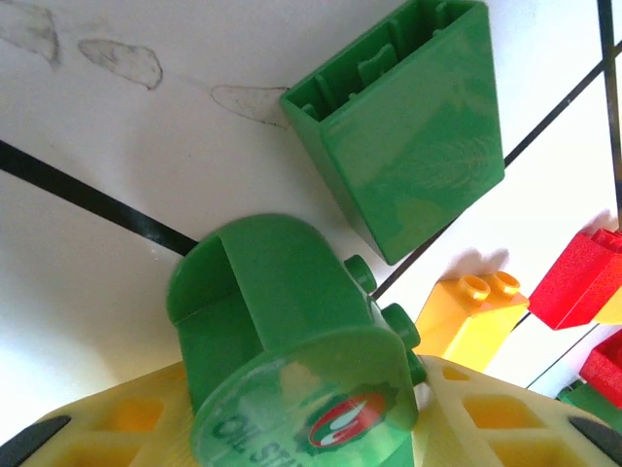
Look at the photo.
Need the closer of the green brick @ (408,127) and the orange brick @ (476,315) to the camera. Reply in plain English. Answer: Of the green brick @ (408,127) and the orange brick @ (476,315), the one in front from the camera's view is the green brick.
Need the closer of the spot at pixel (57,368) and the red brick @ (583,277) to the camera. Reply in plain English. Answer: Of the spot at pixel (57,368) and the red brick @ (583,277), the one in front from the camera's view is the spot at pixel (57,368).
Need the closer of the spot at pixel (568,425) and the spot at pixel (401,298) to the camera. Reply in plain English. Answer: Of the spot at pixel (568,425) and the spot at pixel (401,298), the one in front from the camera's view is the spot at pixel (568,425).
